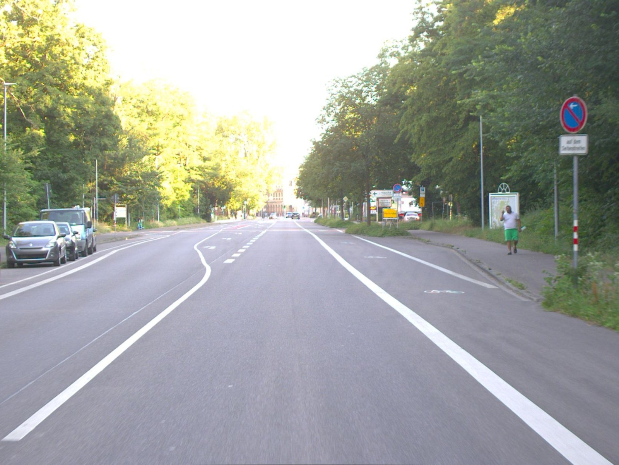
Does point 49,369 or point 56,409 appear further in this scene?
point 49,369

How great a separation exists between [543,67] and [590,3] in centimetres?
400

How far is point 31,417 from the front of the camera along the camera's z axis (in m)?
10.0

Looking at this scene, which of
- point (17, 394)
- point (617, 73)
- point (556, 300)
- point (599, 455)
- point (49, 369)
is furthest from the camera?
point (617, 73)

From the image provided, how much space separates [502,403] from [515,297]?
15117 millimetres

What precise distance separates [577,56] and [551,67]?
339cm

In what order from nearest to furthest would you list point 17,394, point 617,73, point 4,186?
point 17,394 < point 617,73 < point 4,186

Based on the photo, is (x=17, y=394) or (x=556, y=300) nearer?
(x=17, y=394)

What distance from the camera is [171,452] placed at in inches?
339

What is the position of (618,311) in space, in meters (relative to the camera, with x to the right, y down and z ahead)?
(4.44, 1.12, 19.07)

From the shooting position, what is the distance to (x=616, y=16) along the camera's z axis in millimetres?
33884

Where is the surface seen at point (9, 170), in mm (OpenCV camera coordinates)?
(-15911, -3283, 70203)

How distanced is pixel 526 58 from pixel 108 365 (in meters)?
26.0

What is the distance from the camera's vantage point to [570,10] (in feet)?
126

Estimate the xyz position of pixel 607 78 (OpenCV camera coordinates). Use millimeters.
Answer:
(7757, -3970, 34543)

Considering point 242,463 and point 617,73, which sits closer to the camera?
point 242,463

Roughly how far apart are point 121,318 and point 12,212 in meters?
54.2

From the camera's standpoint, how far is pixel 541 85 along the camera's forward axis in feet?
136

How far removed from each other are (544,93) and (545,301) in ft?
43.3

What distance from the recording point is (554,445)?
357 inches

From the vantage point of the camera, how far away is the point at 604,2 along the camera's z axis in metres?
33.2

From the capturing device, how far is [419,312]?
2117 centimetres

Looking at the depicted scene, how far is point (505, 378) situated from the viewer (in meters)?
12.7
